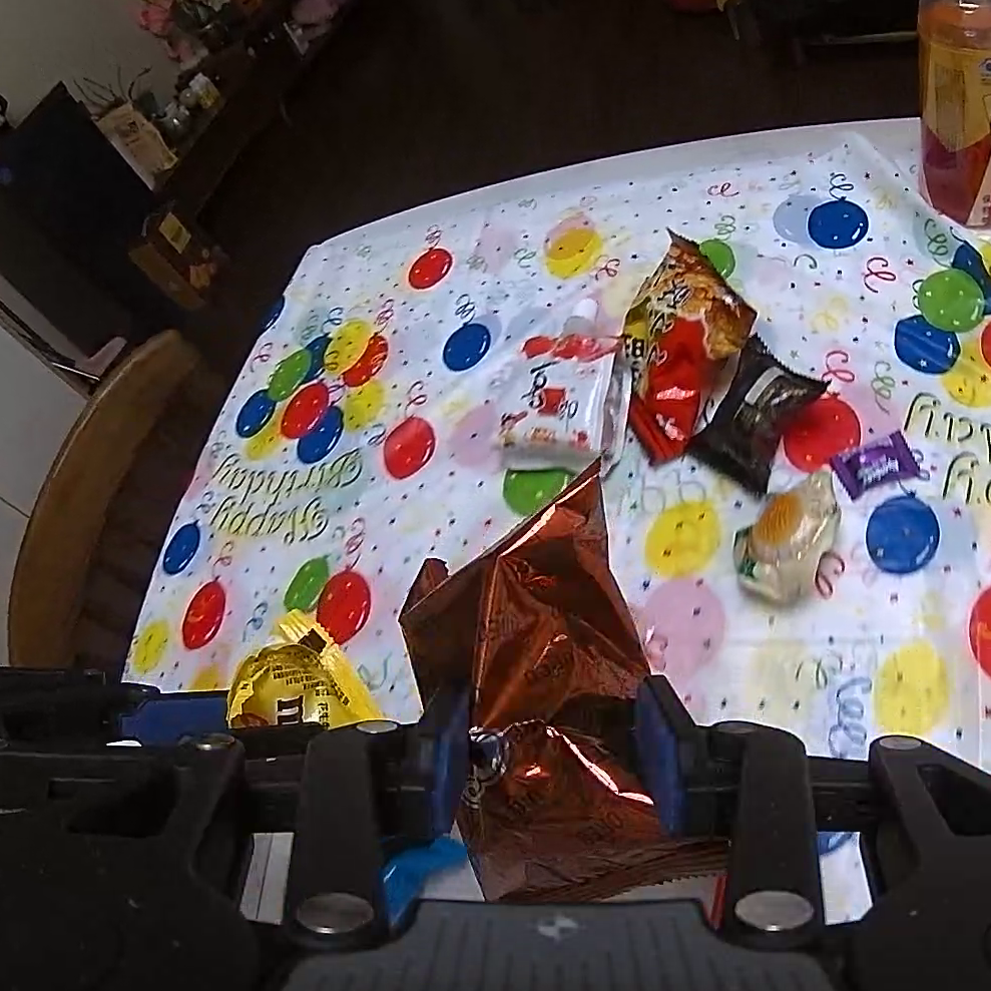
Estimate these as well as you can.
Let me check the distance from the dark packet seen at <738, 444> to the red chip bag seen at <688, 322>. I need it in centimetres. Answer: 6.9 cm.
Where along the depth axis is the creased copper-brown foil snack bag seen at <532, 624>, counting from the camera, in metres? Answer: 0.144 m.
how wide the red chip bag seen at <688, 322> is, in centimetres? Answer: 5.9 cm.
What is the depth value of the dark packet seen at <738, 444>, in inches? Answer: 14.9 in.
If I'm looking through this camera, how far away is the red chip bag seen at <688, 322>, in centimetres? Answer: 38.1 cm.
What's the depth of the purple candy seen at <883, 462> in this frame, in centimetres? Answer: 35.8 cm.
